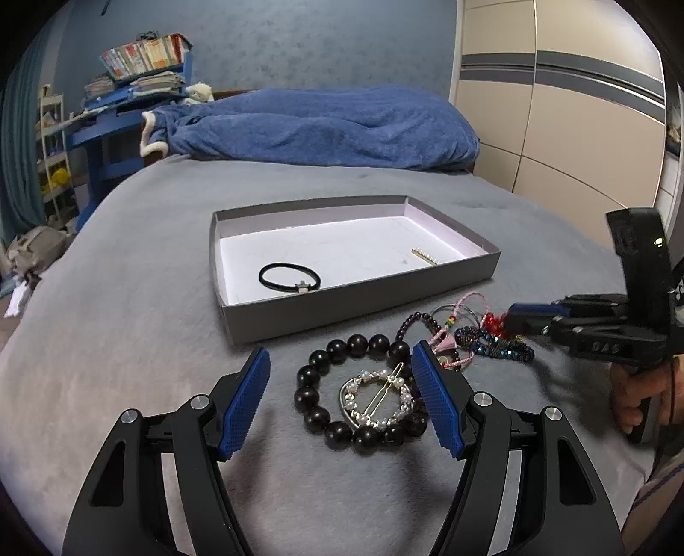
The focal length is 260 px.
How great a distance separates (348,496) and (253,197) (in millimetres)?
467

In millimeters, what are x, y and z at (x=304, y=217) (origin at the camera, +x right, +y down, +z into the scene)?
(-51, -86, 341)

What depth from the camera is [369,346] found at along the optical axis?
6.99 inches

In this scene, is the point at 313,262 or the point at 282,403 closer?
the point at 282,403

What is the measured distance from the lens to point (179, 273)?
0.234 meters

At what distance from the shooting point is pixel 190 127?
0.733 m

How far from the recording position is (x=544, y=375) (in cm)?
16.2

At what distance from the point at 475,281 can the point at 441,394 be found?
223 millimetres

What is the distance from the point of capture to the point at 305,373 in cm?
15.0

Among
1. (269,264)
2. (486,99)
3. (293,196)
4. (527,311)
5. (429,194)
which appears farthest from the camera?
(486,99)

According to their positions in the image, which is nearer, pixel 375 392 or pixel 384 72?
pixel 375 392

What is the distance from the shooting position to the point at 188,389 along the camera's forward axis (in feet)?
0.446

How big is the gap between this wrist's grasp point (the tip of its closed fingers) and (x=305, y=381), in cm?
3.7

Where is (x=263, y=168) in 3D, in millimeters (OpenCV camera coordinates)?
(-226, -328, 684)

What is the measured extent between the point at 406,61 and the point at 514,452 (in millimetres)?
2166

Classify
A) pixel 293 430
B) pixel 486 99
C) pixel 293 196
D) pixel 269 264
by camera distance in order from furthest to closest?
pixel 486 99
pixel 293 196
pixel 269 264
pixel 293 430

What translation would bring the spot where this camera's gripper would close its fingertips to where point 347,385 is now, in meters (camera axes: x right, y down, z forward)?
(0.004, 0.028, 0.023)

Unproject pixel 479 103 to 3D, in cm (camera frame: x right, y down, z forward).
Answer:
(99.2, -128.8, 138.3)

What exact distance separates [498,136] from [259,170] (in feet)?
5.170

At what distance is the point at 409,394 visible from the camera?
144 millimetres

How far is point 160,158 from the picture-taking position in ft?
2.298

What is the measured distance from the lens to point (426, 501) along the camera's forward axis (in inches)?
3.69

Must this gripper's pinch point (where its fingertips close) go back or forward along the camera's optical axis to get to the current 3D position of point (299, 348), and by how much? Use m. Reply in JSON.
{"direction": "forward", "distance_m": 0.047}

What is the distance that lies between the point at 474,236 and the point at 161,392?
0.358 m

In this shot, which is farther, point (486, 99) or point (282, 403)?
point (486, 99)

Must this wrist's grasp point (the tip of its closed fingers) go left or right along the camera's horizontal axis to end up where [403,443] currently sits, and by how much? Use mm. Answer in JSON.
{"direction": "right", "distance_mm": 34}

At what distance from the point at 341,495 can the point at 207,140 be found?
1016 millimetres
